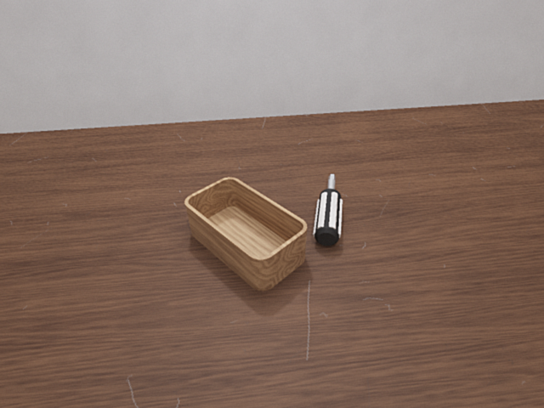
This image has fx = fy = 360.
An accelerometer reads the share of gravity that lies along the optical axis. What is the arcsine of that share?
About 39°.
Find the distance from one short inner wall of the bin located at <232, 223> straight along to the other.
About 4.0 inches.
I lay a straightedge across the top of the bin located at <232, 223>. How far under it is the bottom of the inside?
About 1.4 inches.
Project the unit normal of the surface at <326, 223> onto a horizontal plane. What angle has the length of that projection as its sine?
About 7°.
